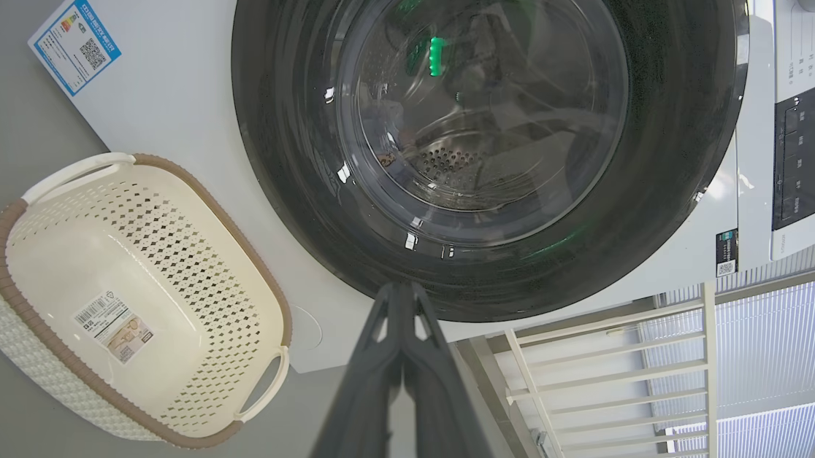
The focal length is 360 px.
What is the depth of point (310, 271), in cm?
49.1
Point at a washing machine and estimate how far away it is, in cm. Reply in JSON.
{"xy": [549, 144], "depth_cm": 38.3}
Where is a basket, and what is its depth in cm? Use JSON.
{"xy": [124, 295], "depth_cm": 42.6}
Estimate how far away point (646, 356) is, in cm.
142.0
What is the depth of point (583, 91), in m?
0.35
